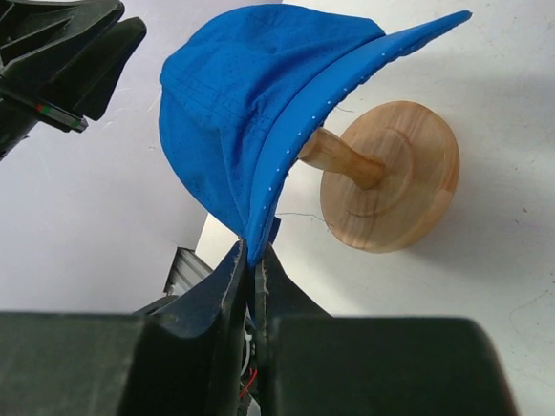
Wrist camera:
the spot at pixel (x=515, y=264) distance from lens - 27 cm.
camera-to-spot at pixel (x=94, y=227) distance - 66 cm.
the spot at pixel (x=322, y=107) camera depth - 11 cm.
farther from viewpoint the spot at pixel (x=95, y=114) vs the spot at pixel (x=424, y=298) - The spot at pixel (x=424, y=298).
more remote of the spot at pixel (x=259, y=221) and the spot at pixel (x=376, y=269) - The spot at pixel (x=376, y=269).
